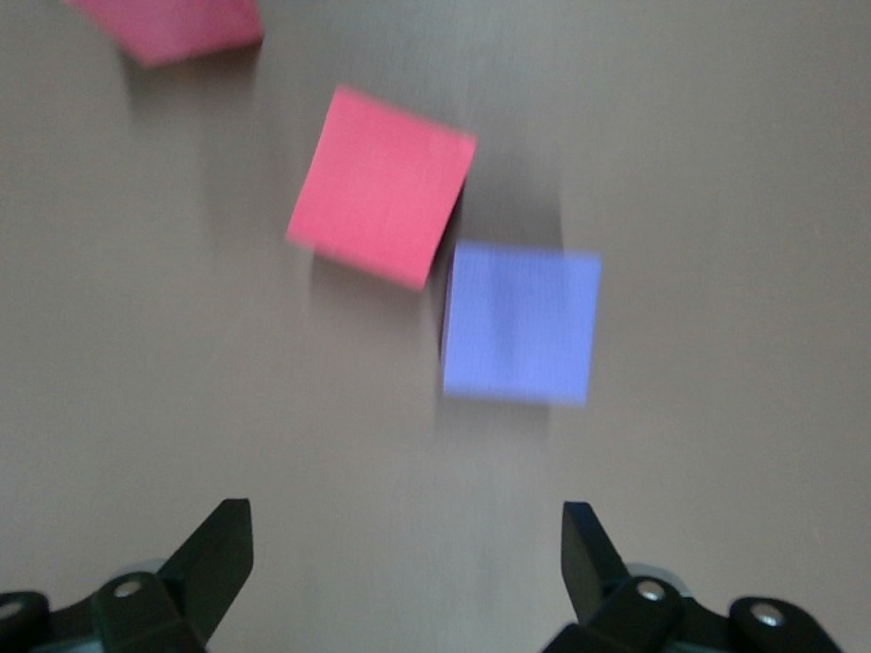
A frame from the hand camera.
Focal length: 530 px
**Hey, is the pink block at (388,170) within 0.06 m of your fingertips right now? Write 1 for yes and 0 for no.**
0

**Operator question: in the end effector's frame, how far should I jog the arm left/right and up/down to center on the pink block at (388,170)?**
left: 0.010 m, then up: 0.122 m

